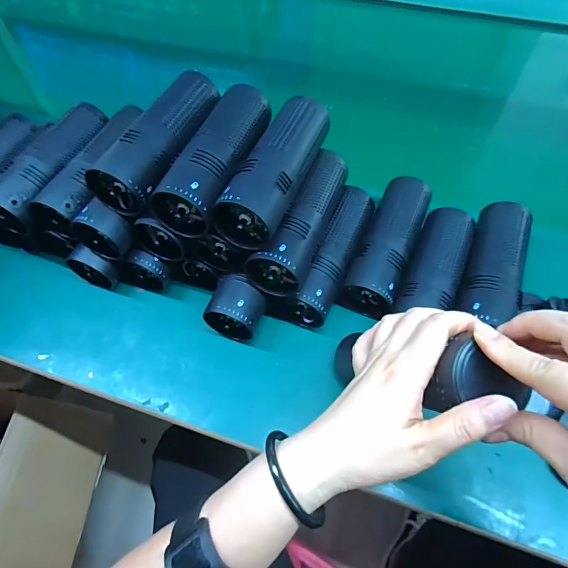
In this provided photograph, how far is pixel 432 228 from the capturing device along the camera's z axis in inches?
16.93

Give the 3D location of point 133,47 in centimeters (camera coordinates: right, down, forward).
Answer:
(-82.0, -128.6, 214.9)

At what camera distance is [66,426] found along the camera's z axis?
30.74 inches

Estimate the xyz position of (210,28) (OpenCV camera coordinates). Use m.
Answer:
(-0.370, -1.276, 1.977)

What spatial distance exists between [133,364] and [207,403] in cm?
9.0

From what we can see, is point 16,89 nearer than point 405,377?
No

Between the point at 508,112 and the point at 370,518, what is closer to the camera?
the point at 370,518

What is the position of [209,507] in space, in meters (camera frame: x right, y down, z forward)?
(-0.048, 0.143, 0.254)

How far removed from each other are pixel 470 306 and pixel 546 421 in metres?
0.177

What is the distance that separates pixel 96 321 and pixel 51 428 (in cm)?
47.4

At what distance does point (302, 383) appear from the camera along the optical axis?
395mm

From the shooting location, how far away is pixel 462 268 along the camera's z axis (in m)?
0.408

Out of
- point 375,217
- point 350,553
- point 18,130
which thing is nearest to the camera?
point 375,217

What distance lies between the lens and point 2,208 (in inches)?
15.77

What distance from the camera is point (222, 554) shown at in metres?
0.233

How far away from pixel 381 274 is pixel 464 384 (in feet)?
0.588

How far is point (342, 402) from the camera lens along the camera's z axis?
9.82 inches

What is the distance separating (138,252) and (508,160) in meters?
2.292

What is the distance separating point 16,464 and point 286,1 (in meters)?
2.098

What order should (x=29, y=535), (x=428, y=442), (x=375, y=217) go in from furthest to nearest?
(x=29, y=535) > (x=375, y=217) > (x=428, y=442)

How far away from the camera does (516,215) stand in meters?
0.424

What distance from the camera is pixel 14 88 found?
4.510 ft

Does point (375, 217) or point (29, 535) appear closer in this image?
point (375, 217)
